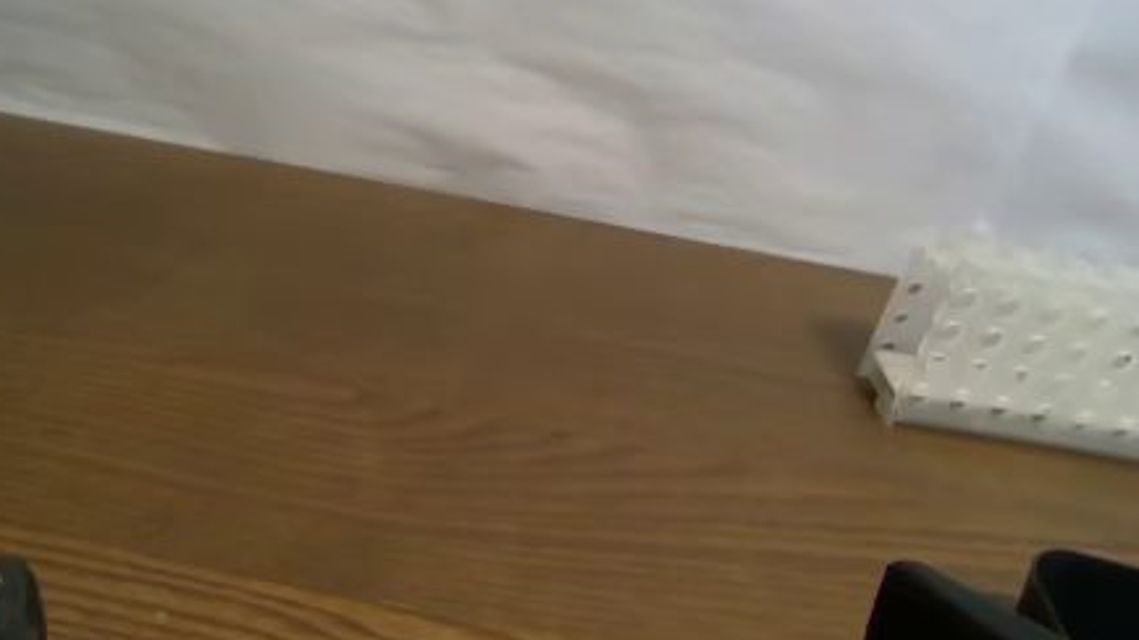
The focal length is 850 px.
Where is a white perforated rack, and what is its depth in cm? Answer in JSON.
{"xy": [1053, 350], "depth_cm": 42.9}
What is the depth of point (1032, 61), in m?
0.538
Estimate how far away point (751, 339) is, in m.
0.509
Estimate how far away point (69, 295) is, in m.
0.453
